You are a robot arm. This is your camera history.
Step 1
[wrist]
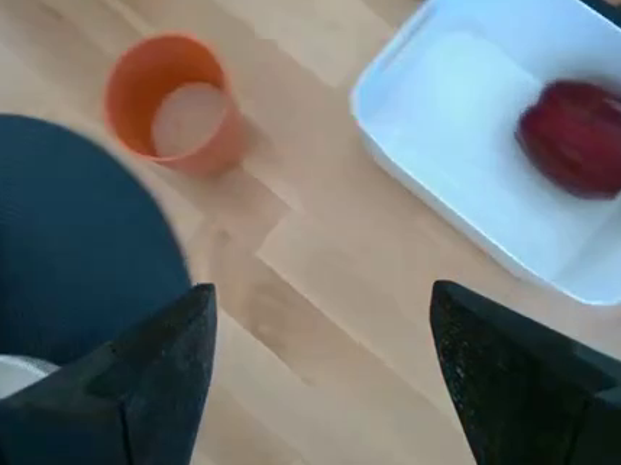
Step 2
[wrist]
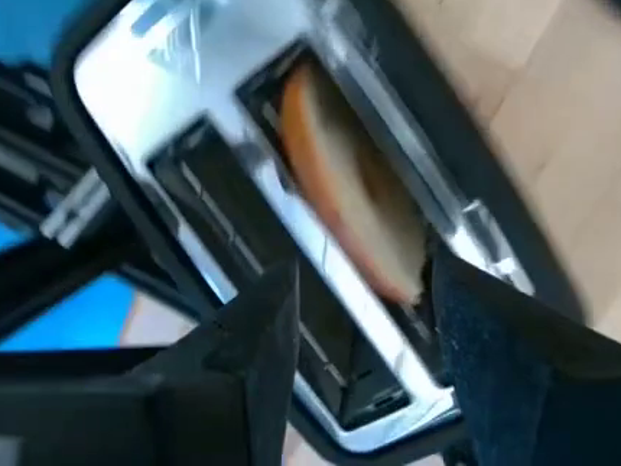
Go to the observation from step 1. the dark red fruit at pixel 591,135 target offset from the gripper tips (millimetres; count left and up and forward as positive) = -185, +10, +196
